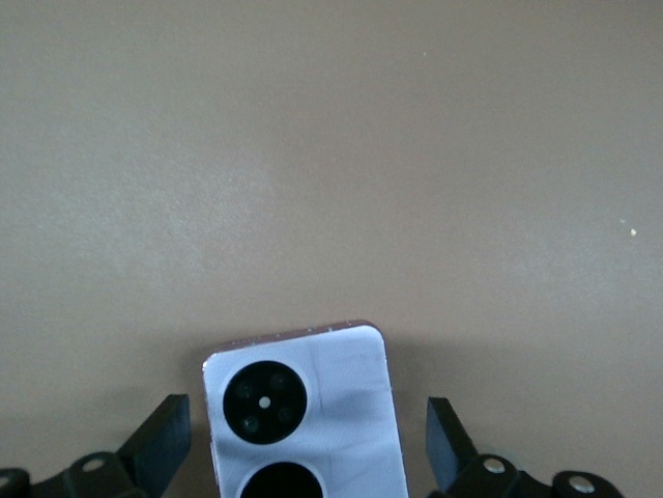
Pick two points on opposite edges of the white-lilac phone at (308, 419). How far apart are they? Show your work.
Real size: about 6.4 cm
Opposite edges: (211, 434), (392, 407)
Size in pixels = sqrt((392 - 211)^2 + (434 - 407)^2) = 183 px
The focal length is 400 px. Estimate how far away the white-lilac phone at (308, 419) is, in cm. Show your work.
Distance = focal length * real size / size in pixels = 400 * 6.4 / 183 = 14.0 cm
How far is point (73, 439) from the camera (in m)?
0.159
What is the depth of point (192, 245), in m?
0.172
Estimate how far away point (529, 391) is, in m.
0.192
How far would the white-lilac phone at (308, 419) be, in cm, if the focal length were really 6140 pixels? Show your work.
Distance = focal length * real size / size in pixels = 6140 * 6.4 / 183 = 214.7 cm
